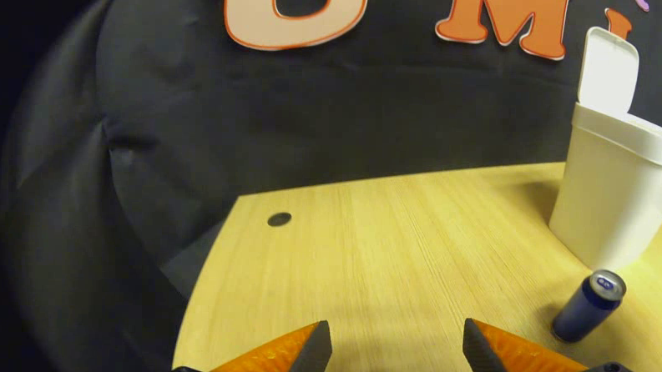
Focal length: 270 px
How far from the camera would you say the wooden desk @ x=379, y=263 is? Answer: 16.1 in
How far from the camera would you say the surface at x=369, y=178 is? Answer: 25.3 in
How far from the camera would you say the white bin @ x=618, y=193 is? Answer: 8.3 in
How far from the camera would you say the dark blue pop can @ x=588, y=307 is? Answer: 5.9 in
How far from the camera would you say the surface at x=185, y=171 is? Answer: 22.8 in
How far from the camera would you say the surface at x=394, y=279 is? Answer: 14.6 in
